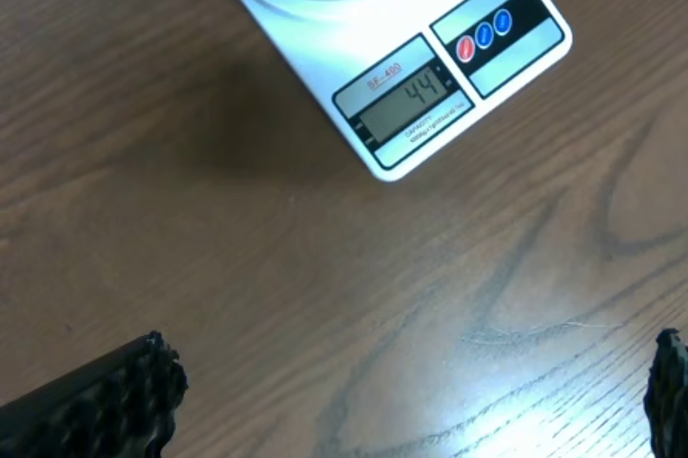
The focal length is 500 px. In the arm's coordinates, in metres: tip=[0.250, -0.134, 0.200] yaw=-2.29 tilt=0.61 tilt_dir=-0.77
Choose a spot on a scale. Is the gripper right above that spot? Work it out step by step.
Scale: pixel (412, 56)
Spot straight below the gripper: (402, 303)
Gap right in the picture ~ 0.003 m
Gap up in the picture ~ 0.145 m
Picture right, in the arm's axes = (cos(yaw), sin(yaw)) = (cos(-2.29), sin(-2.29)) = (-0.659, -0.752)
Picture up, in the arm's axes = (-sin(yaw), cos(yaw)) = (0.752, -0.659)
Move = gap right * picture right + gap up * picture up = 0.003 * (-0.659, -0.752) + 0.145 * (0.752, -0.659) = (0.107, -0.098) m
New position = tip + move = (0.250, -0.134) + (0.107, -0.098) = (0.357, -0.232) m
Length of the move = sqrt(0.107**2 + (-0.098)**2) = 0.145 m
Lined up (within 0.02 m)? 0.145 >= 0.02, so no
